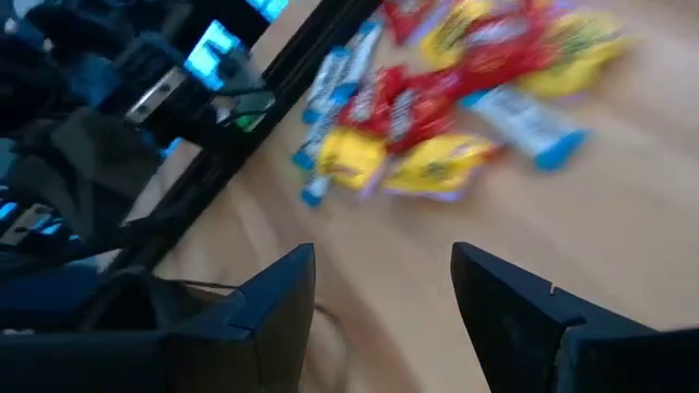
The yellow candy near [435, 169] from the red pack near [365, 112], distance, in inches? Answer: 4.1 inches
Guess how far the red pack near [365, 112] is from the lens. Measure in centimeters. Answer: 34.1 centimeters
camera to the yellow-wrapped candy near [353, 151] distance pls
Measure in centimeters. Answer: 33.4 centimeters
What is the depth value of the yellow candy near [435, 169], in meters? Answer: 0.276 meters
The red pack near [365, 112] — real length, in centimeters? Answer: 7.6 centimeters
